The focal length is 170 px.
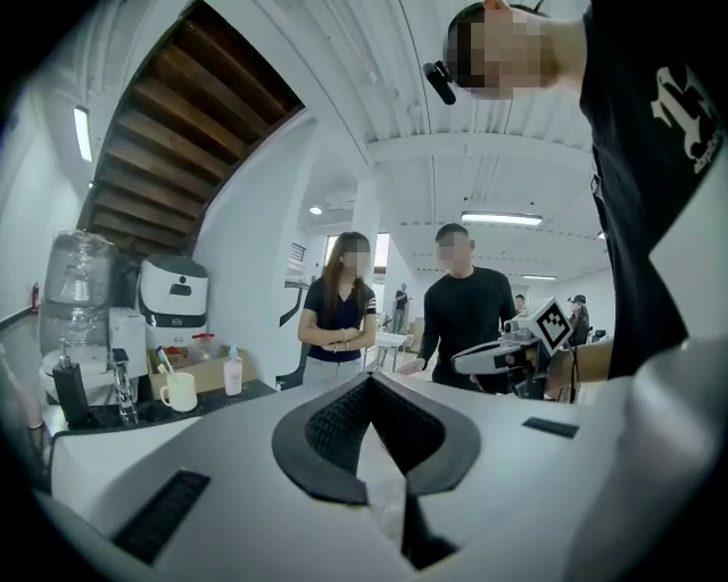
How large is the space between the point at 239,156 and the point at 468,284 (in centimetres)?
205.7

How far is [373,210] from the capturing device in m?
1.799

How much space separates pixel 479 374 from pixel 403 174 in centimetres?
241.7

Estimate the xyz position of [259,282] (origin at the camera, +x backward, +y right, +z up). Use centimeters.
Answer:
(-99.8, -67.3, 3.6)

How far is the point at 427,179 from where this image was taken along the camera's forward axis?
1.989 meters

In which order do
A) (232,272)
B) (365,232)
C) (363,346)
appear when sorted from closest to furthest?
(363,346)
(232,272)
(365,232)

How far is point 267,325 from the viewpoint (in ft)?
3.066

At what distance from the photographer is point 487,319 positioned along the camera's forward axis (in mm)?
697

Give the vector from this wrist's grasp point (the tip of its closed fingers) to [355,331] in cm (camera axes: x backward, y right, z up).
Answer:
(-77.9, -6.0, -17.5)

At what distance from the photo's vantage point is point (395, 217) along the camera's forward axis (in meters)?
2.948

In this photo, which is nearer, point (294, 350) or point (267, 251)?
point (267, 251)

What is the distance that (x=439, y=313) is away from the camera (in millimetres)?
805

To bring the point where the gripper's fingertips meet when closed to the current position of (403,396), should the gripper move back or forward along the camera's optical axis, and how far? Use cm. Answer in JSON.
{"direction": "back", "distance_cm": 3.7}

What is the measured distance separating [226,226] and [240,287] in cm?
76.1

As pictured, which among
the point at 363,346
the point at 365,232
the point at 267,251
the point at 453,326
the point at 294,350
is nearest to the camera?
the point at 453,326

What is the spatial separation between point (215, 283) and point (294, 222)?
38.44 inches

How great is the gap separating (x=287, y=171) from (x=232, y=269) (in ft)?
2.878

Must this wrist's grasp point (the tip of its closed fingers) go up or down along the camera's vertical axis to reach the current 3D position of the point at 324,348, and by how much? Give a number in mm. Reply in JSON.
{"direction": "down", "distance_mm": 253}

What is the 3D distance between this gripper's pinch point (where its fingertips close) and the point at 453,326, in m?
0.784

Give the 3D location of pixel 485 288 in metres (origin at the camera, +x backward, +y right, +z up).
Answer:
(-0.707, 0.557, 0.000)

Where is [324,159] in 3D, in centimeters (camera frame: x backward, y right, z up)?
(-290.2, -80.6, 255.6)

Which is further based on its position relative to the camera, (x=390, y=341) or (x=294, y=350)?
(x=390, y=341)

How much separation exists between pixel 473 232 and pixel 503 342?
12.314ft

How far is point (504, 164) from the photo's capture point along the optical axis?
4.514 ft

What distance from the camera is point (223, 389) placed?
18.58 inches

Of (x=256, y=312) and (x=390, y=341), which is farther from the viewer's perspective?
(x=390, y=341)

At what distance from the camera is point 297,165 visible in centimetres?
105.8
